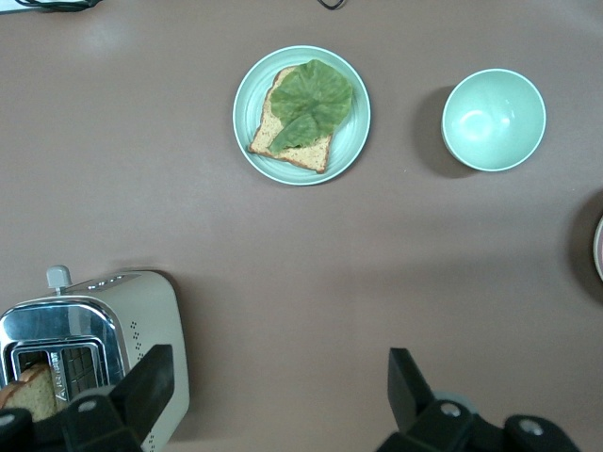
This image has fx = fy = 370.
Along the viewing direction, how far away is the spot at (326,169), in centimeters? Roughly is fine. I'd estimate 55 cm.
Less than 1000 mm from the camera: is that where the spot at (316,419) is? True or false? true
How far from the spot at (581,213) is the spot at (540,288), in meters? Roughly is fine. 0.13 m
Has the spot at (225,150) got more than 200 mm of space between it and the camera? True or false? true
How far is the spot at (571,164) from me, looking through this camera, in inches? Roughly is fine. About 21 in.
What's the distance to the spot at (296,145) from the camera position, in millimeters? Looks like 528 mm.
